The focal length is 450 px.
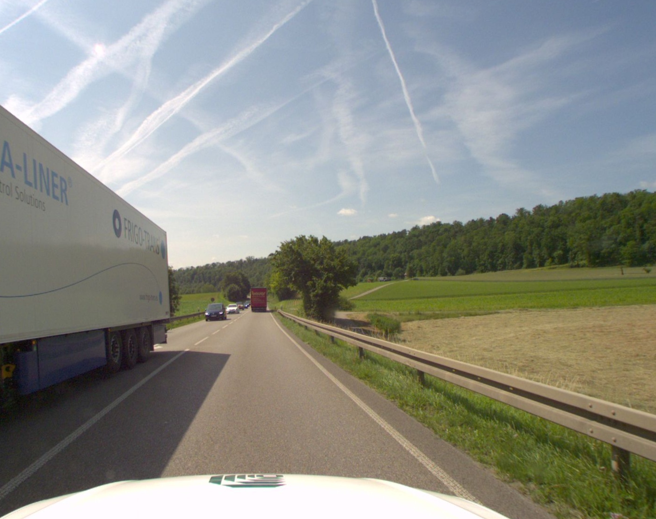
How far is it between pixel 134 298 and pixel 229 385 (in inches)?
157

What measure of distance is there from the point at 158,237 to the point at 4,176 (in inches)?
341

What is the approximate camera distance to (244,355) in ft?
42.4

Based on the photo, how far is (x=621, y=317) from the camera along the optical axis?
66227 mm

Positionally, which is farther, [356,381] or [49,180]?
[356,381]

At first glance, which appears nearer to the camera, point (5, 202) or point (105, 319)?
point (5, 202)

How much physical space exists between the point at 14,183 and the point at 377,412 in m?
5.71

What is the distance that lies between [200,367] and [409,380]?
5.33 m

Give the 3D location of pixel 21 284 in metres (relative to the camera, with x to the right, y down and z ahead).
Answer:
(-3.95, 0.29, 5.20)

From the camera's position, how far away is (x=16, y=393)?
4955mm

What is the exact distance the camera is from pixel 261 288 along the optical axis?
71145mm

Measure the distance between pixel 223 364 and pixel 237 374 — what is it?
5.54 feet

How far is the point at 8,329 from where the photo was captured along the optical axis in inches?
191

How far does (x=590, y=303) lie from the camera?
88973mm

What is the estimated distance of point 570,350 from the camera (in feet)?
116

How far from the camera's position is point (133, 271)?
414 inches

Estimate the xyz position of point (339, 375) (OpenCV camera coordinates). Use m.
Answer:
(0.16, 2.40, 9.51)

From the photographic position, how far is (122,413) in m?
5.73

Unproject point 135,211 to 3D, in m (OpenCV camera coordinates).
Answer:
(-5.05, -1.25, 11.23)

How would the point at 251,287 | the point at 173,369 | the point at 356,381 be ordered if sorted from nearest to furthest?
the point at 356,381
the point at 173,369
the point at 251,287

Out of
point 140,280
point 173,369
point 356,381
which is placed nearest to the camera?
point 356,381

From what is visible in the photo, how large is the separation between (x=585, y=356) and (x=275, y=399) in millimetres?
30741

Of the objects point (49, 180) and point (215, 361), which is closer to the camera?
point (49, 180)
